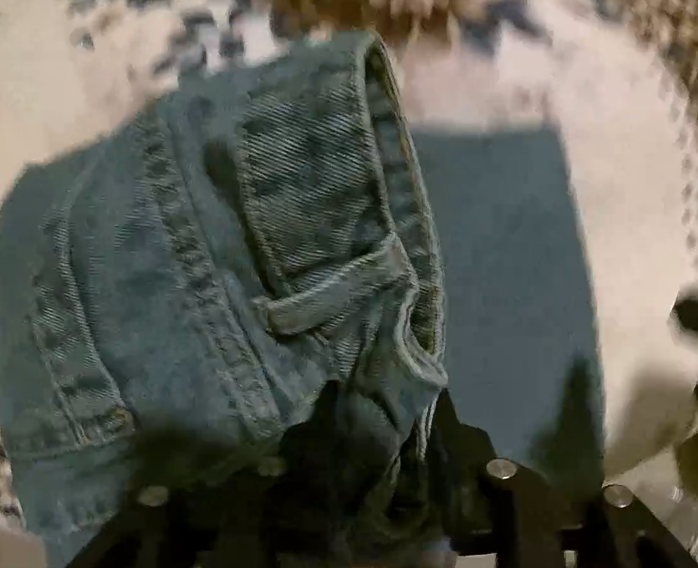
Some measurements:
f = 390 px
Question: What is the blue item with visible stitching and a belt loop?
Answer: It is a denim garment, apparently a pair of jeans.

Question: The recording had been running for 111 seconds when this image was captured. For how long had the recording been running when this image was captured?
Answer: The recording had been running for 111 seconds.

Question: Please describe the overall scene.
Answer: A blue denim garment lies bunched up in front of a dark gripper, with a flat blue-grey piece beside it. Beneath them is a pale surface with dark and brownish patterning toward the top of the view.

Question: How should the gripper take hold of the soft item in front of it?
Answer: It should close gently on a thick fold of the fabric and lift slowly so that the cloth does not slip or snag.

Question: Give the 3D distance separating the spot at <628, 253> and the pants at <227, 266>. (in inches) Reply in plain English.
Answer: My estimate is 8.0 in.

